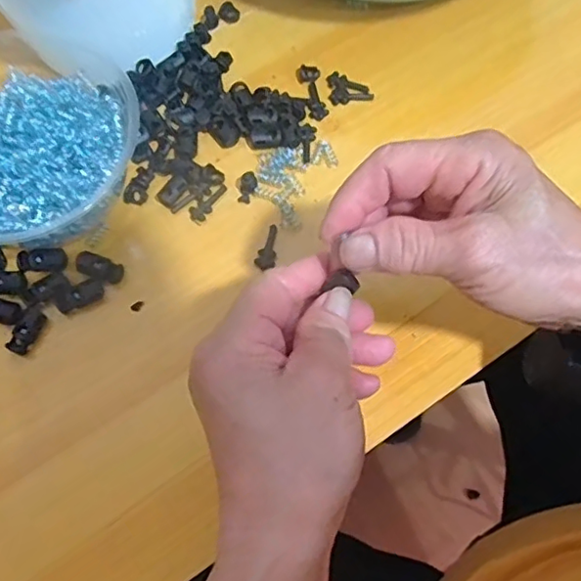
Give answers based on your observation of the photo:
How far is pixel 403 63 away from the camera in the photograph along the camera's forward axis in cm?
41.4

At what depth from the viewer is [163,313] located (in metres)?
0.351

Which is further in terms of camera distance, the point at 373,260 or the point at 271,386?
the point at 373,260

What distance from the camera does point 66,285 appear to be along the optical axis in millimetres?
349

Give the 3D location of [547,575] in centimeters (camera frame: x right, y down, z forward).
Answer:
(13.3, 14.7, 30.3)

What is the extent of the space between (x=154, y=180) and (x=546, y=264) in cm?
24.8

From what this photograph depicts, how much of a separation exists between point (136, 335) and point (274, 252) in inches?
3.80

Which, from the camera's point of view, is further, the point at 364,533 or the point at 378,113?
the point at 364,533

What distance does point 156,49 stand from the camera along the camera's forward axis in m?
0.397

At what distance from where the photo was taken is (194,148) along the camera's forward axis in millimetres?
381

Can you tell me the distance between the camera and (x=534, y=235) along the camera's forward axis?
8.65 inches

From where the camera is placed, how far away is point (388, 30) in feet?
1.379

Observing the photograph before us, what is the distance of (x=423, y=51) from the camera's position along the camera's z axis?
41.8 centimetres

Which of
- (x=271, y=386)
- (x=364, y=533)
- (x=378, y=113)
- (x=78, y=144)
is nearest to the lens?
(x=271, y=386)

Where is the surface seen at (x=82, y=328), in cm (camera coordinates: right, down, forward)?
(-12.4, 2.2, 34.9)

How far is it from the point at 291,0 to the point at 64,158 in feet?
0.685

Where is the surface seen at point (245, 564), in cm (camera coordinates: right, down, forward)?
(-1.5, 9.1, 19.4)

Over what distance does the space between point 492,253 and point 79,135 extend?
9.98 inches

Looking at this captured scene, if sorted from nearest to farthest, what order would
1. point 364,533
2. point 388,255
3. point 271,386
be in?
point 271,386
point 388,255
point 364,533

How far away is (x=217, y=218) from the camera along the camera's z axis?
14.62 inches

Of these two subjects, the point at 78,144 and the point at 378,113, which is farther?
the point at 378,113

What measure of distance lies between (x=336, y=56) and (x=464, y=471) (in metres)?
0.622
